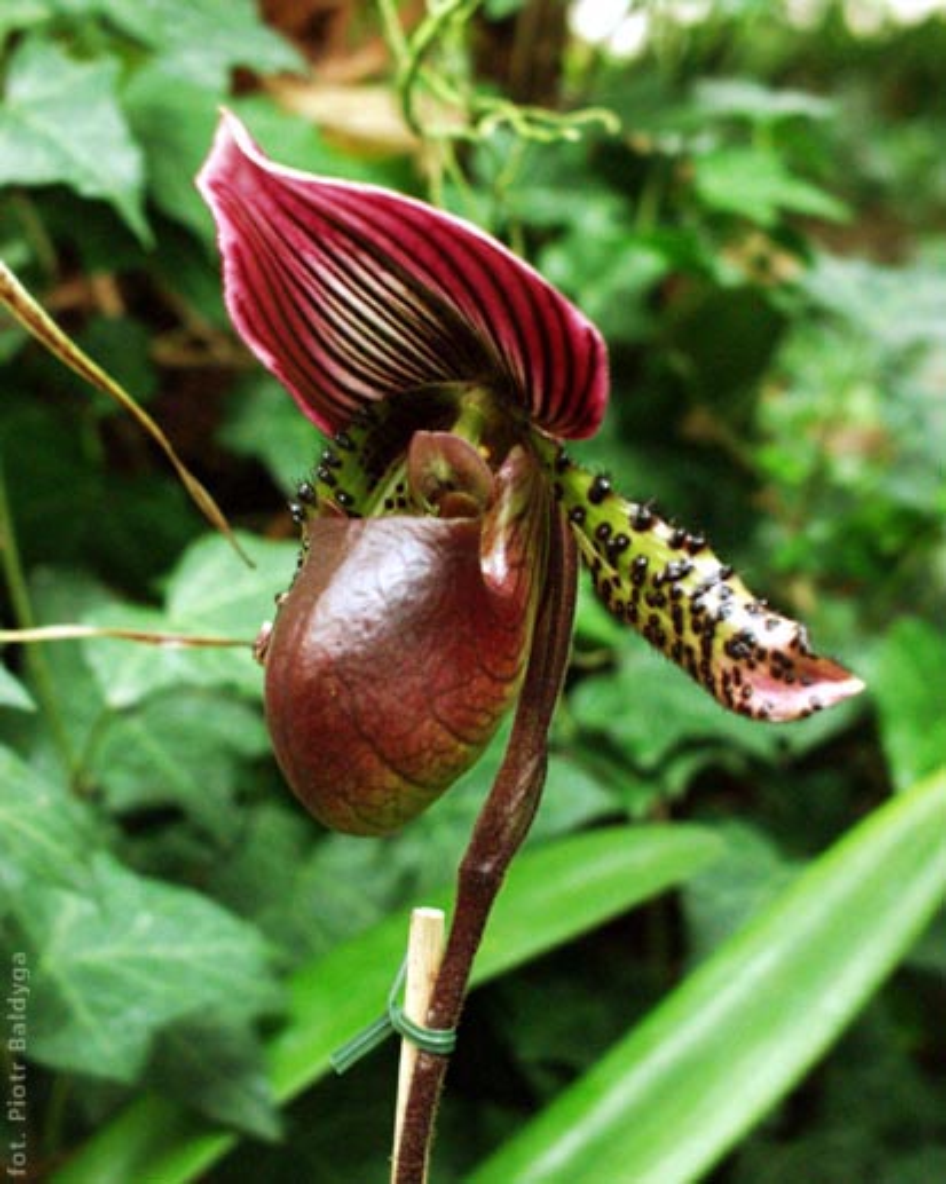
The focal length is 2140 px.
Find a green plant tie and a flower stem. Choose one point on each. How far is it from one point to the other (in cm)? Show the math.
Green plant tie: at (392, 1027), depth ≈ 30.3 cm
Flower stem: at (495, 839), depth ≈ 29.5 cm
Offset in the image plane ≈ 3.1 cm
Depth offset = 30.3 - 29.5 = 0.8 cm
Total distance = √(offset in the image plane² + depth offset²) = √(3.1² + 0.8²) = 3.2 cm
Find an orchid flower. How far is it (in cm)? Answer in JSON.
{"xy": [447, 493], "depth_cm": 30.4}
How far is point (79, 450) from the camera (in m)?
0.573
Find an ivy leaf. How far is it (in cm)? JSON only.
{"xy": [133, 969], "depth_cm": 42.8}
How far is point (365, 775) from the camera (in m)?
0.283
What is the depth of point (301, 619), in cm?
28.4
